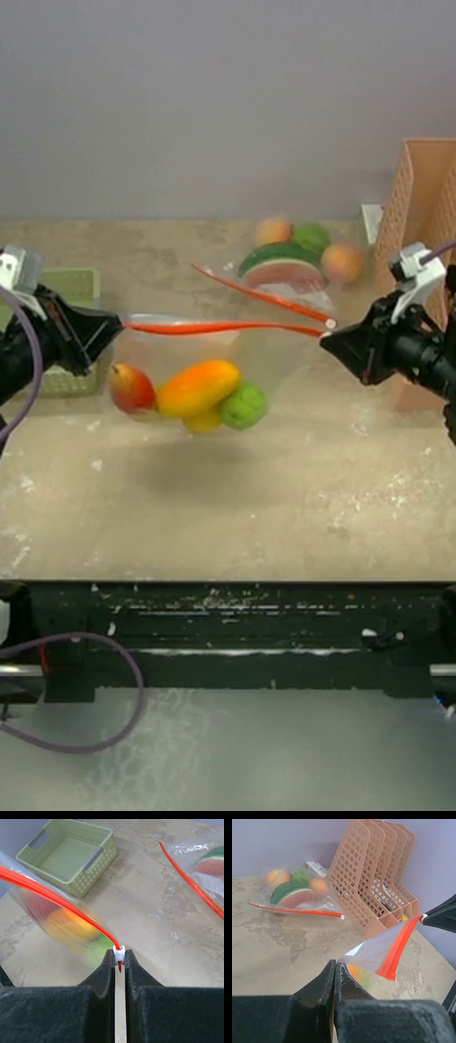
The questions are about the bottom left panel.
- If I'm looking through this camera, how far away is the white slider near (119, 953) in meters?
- 0.133 m.
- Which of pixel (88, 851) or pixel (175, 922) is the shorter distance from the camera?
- Pixel (175, 922).
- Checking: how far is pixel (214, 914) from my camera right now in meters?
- 0.401 m.
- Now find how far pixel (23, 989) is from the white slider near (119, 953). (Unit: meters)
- 0.100 m.
